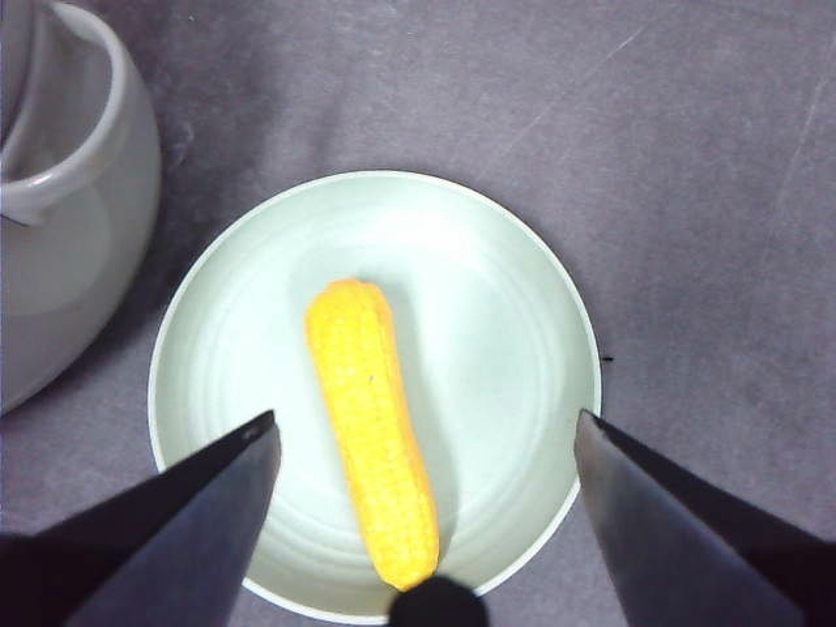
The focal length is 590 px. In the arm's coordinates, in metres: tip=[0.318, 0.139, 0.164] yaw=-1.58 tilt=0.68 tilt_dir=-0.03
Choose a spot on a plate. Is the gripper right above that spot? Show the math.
Plate: pixel (510, 328)
Where the gripper would land: (420, 461)
Gap right in the picture ≈ 0.043 m
Gap up in the picture ≈ 0.065 m
Picture right, in the arm's axes = (cos(yaw), sin(yaw)) = (cos(-1.58), sin(-1.58)) = (-0.009, -1.000)
Picture up, in the arm's axes = (-sin(yaw), cos(yaw)) = (1.000, -0.009)
Move = gap right · picture right + gap up · picture up = 0.043 · (-0.009, -1.000) + 0.065 · (1.000, -0.009) = (0.065, -0.044) m
Goal = tip + move = (0.318, 0.139) + (0.065, -0.044) = (0.383, 0.095) m
Distance to move = √(0.065² + (-0.044)²) = 0.078 m
Lined up (within 0.02 m)? 0.078 ≥ 0.02, so no
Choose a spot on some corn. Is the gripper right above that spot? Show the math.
Corn: pixel (372, 433)
Where the gripper would land: (420, 461)
Gap right in the picture ≈ -0.020 m
Gap up in the picture ≈ 0.011 m
Picture right, in the arm's axes = (cos(yaw), sin(yaw)) = (cos(-1.58), sin(-1.58)) = (-0.009, -1.000)
Picture up, in the arm's axes = (-sin(yaw), cos(yaw)) = (1.000, -0.009)
Move = gap right · picture right + gap up · picture up = -0.020 · (-0.009, -1.000) + 0.011 · (1.000, -0.009) = (0.011, 0.020) m
Goal = tip + move = (0.318, 0.139) + (0.011, 0.020) = (0.329, 0.159) m
Distance to move = √(0.011² + 0.020²) = 0.023 m
Lined up (within 0.02 m)? 0.023 ≥ 0.02, so no
